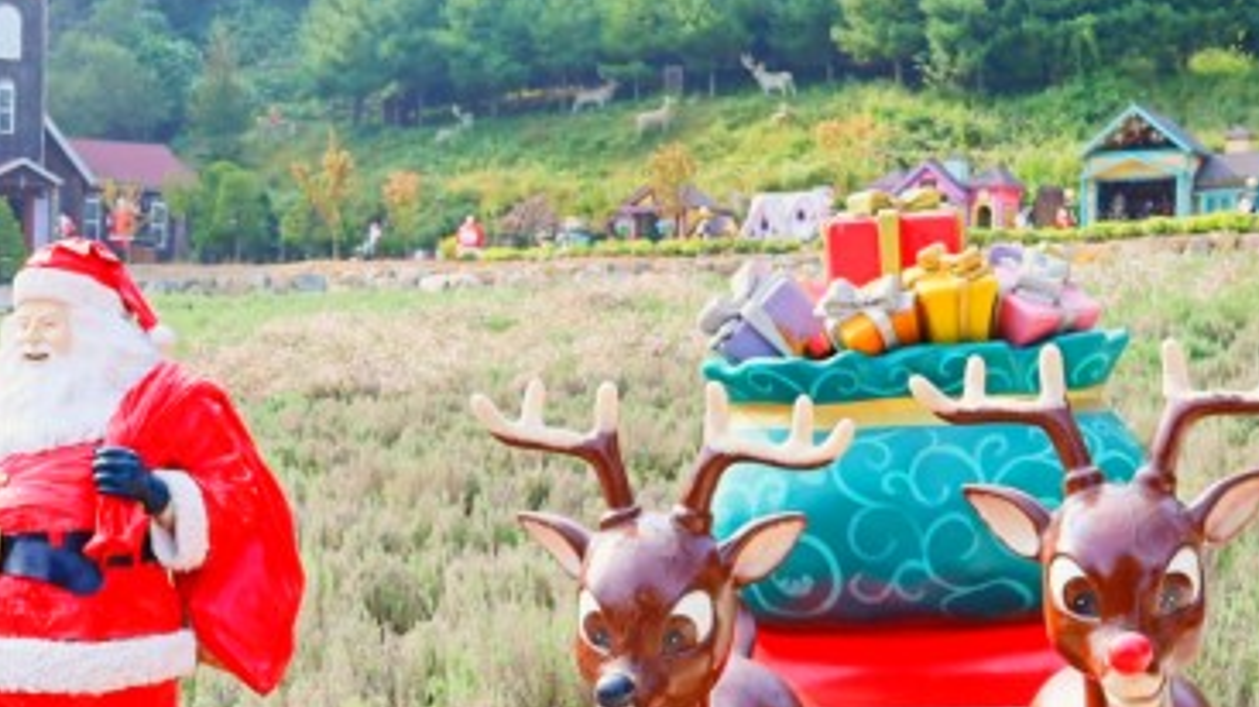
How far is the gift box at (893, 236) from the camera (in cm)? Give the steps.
Edges: (824, 249), (965, 233)
Actual size: about 35.3 cm
Apparent size = sqrt((965 - 824)^2 + (249 - 233)^2) = 142 px
Focal length: about 2130 px
Distance = focal length * actual size / apparent size = 2130 * 35.3 / 142 = 529.5 cm
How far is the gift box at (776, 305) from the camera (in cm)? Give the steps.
Edges: (702, 327), (830, 327)
Actual size: about 31.0 cm
Apparent size = 830 - 702 = 128 px
Distance = focal length * actual size / apparent size = 2130 * 31.0 / 128 = 515.9 cm
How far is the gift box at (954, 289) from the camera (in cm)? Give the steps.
Edges: (944, 246), (944, 343)
Actual size: about 22.5 cm
Apparent size = 343 - 246 = 97 px
Distance = focal length * actual size / apparent size = 2130 * 22.5 / 97 = 494.1 cm
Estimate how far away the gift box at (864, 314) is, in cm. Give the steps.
Edges: (821, 313), (920, 313)
Actual size: about 22.9 cm
Apparent size = 920 - 821 = 99 px
Distance = focal length * actual size / apparent size = 2130 * 22.9 / 99 = 492.7 cm
